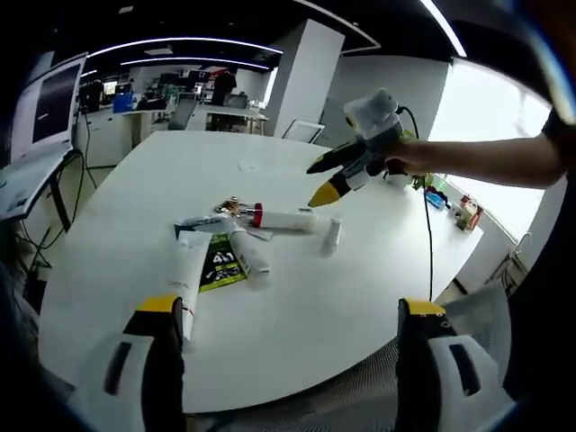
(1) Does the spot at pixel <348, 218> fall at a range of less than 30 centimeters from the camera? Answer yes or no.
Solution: No.
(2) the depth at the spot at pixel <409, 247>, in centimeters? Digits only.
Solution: 45.8
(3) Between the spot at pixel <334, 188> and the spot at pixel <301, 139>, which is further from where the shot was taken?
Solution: spot at pixel <301, 139>
